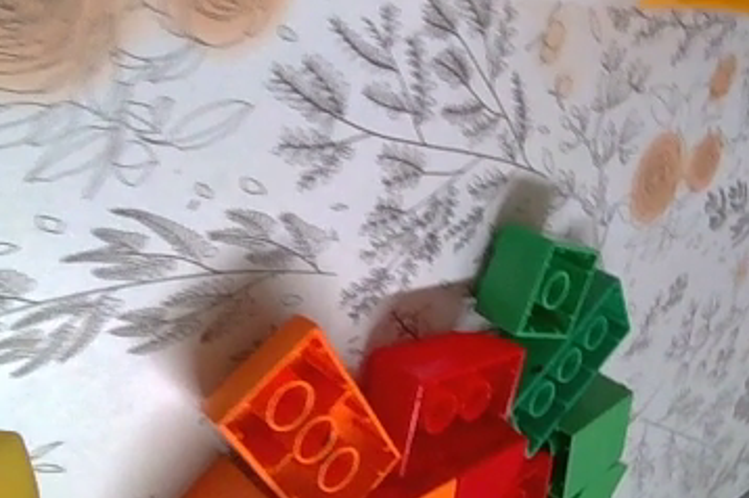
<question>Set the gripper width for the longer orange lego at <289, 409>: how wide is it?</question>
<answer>3.2 cm</answer>
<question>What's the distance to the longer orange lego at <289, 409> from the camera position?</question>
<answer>19.6 cm</answer>
